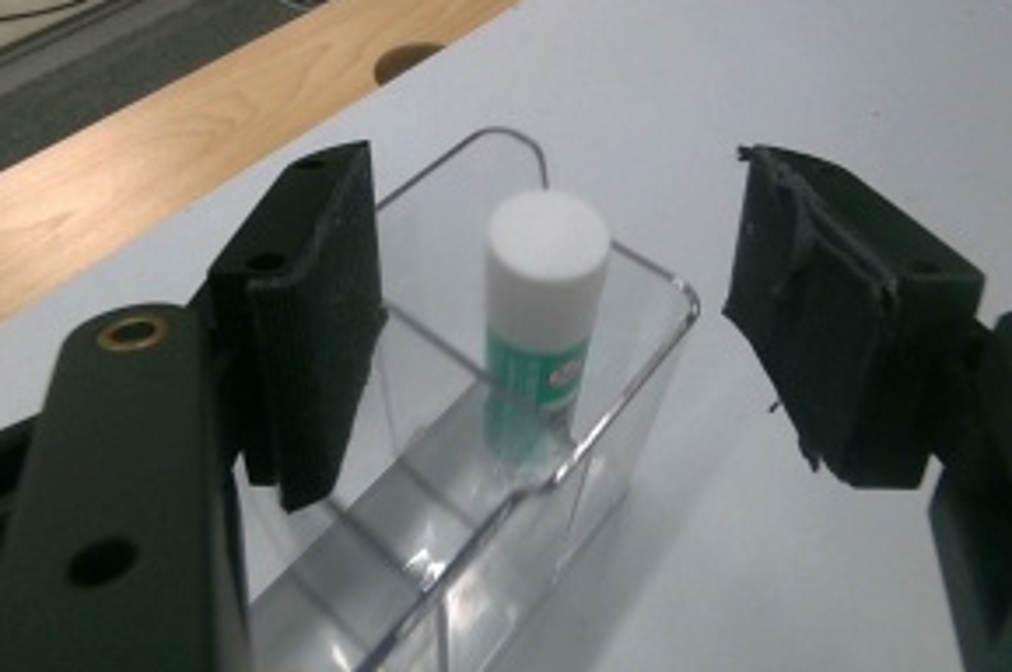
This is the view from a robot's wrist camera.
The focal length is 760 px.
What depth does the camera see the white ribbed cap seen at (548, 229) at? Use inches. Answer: The depth is 6.2 in.
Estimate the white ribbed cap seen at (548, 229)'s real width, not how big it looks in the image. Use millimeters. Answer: Something like 23 mm.
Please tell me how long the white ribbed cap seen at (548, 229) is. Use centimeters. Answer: close to 3.3 cm
